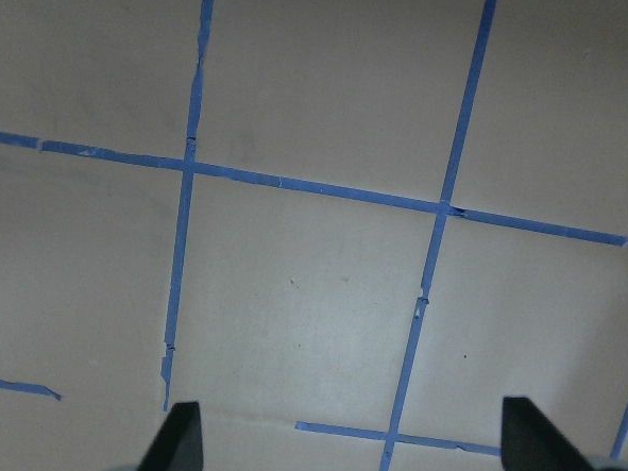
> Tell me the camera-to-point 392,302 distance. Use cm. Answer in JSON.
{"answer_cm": 48.3}
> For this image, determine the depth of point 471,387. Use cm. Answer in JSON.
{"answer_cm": 50.7}
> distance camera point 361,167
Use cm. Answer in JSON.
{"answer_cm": 45.1}
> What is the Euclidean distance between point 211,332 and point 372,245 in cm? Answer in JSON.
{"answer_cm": 17.9}
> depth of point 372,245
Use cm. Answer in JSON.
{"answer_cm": 46.8}
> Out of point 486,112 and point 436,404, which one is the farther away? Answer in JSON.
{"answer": "point 436,404"}
